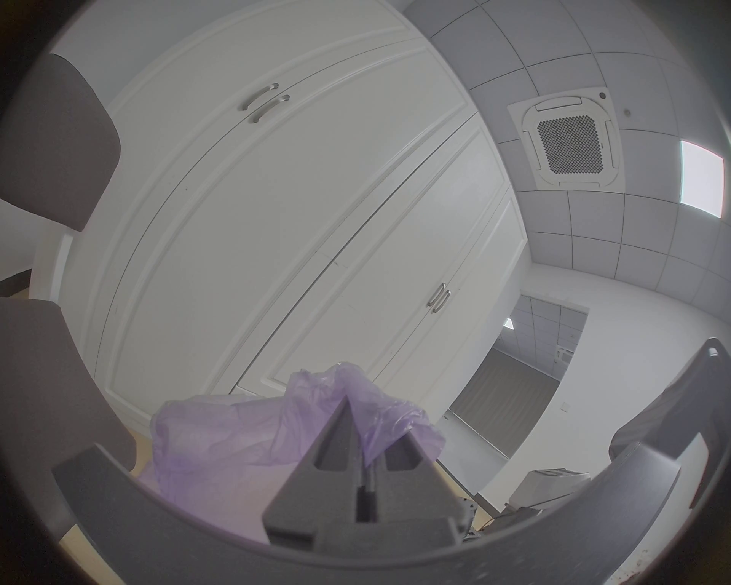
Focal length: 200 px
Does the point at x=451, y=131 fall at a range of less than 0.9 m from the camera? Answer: Yes
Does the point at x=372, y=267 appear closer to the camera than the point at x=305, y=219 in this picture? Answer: No
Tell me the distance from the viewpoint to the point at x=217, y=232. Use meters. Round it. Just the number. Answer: 0.36
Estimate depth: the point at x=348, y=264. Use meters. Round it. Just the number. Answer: 0.52
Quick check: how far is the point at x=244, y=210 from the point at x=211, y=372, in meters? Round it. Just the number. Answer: 0.42
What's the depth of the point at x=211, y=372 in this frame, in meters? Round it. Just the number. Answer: 0.42
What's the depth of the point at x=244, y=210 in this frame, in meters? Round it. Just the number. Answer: 0.38
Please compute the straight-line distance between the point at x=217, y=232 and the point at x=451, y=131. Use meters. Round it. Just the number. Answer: 0.81
